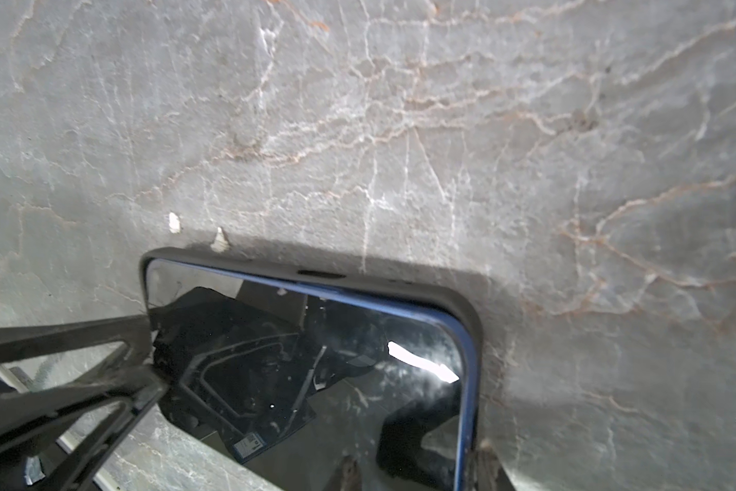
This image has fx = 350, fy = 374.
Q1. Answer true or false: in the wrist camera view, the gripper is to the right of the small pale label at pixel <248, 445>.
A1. True

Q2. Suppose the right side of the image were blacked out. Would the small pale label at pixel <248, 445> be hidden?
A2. No

